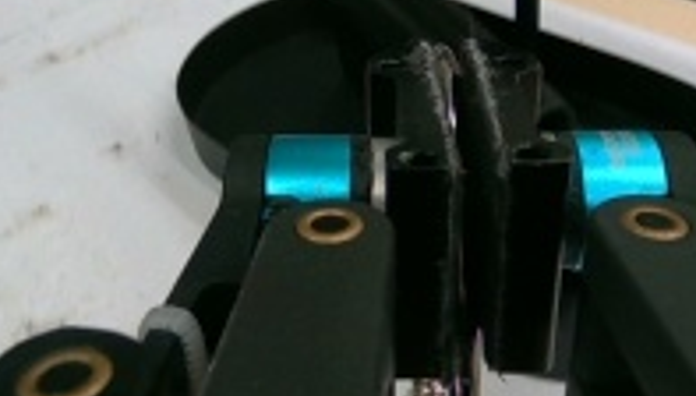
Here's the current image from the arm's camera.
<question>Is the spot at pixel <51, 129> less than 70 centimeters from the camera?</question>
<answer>yes</answer>
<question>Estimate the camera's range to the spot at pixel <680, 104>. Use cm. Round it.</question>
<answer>33 centimeters</answer>
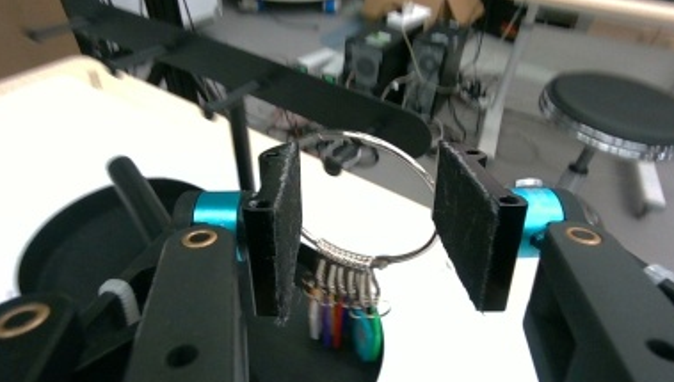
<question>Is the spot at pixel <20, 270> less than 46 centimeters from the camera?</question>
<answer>yes</answer>
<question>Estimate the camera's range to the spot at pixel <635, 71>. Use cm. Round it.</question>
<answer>144 centimeters</answer>
